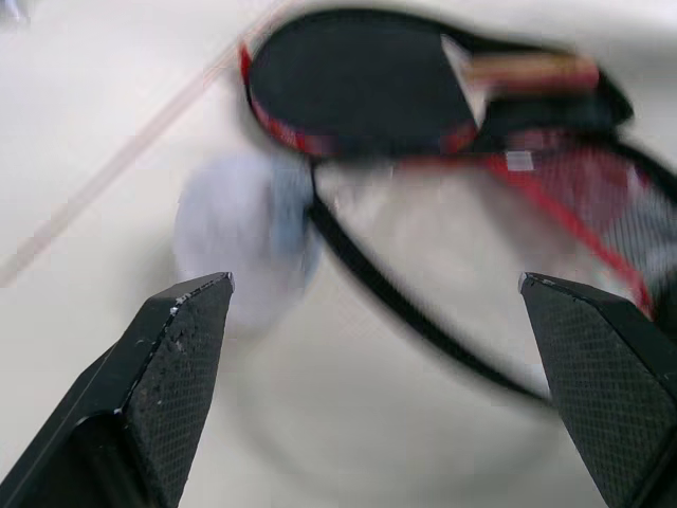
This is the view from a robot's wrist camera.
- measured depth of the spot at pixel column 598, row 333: 7 cm
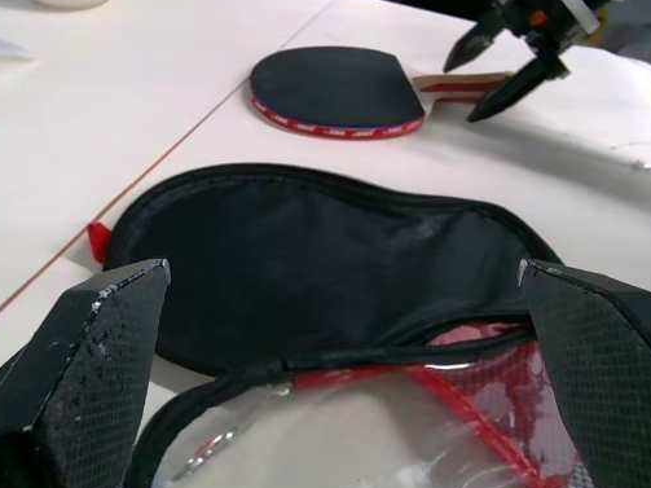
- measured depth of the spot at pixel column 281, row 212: 33 cm
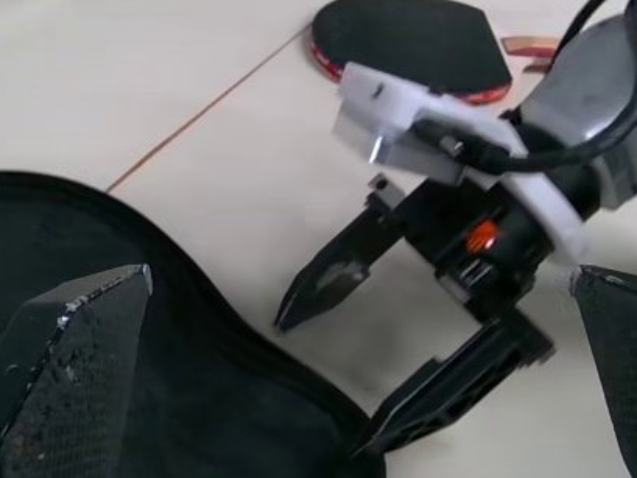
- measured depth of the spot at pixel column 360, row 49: 46 cm
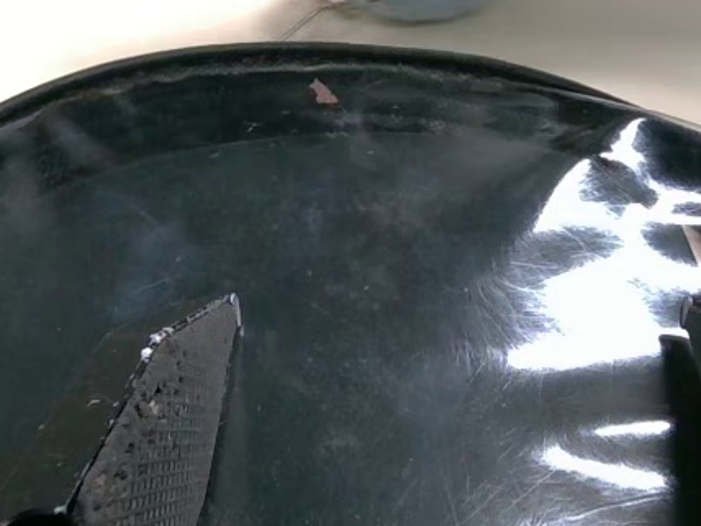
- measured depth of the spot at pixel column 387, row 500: 9 cm
